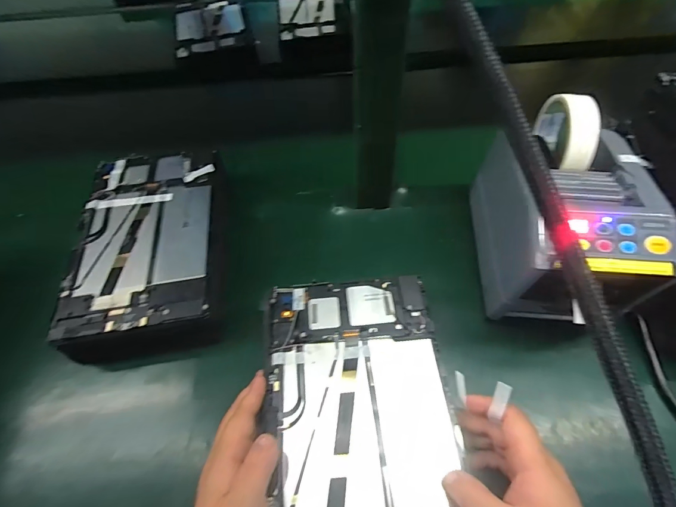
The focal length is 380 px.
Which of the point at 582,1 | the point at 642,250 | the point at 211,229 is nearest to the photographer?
the point at 642,250

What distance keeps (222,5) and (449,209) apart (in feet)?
2.253

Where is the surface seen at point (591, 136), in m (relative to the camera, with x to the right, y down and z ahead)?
(0.216, -0.100, 0.325)

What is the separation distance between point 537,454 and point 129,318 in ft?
1.115

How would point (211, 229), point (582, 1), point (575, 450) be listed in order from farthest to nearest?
point (582, 1)
point (211, 229)
point (575, 450)

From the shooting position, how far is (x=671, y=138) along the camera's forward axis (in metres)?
0.374

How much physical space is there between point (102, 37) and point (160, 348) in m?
0.918

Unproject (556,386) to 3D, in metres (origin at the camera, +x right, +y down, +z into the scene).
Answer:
(0.202, 0.123, 0.353)

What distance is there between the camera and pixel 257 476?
249mm

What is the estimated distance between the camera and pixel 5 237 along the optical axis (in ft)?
1.668

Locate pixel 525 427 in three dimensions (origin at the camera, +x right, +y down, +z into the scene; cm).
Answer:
(13.0, 12.0, 26.4)

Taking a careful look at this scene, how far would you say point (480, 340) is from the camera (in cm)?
37.5

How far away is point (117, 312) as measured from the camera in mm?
344

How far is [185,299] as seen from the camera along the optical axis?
34.4 centimetres

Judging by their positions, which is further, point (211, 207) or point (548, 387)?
point (211, 207)

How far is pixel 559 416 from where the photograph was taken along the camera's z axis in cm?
34.0

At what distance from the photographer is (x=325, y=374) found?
323 mm

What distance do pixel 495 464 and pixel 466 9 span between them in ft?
3.351

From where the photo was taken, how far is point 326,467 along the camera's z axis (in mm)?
282

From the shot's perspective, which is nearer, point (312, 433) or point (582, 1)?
point (312, 433)

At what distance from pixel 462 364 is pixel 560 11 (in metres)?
1.494

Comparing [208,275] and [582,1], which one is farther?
[582,1]

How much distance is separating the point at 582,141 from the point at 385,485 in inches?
12.62
